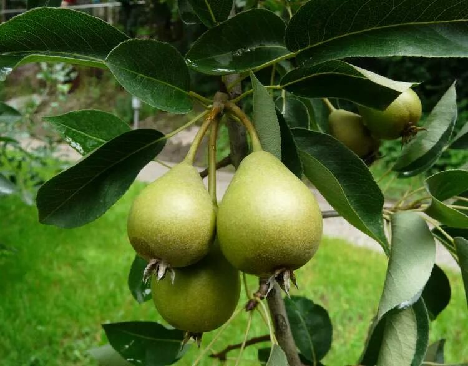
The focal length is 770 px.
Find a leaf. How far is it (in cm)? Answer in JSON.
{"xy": [343, 84], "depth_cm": 37.2}
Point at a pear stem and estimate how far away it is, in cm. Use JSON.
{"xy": [246, 123], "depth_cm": 38.1}
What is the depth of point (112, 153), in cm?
39.1
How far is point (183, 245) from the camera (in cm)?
34.0
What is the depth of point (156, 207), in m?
0.343
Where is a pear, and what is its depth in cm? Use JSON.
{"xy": [268, 219], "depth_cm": 32.8}
